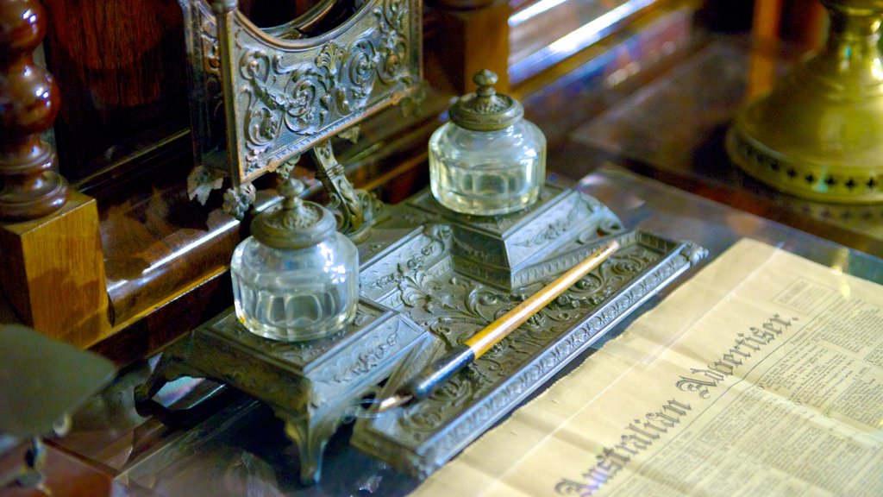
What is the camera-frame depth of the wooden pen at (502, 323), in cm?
115.8
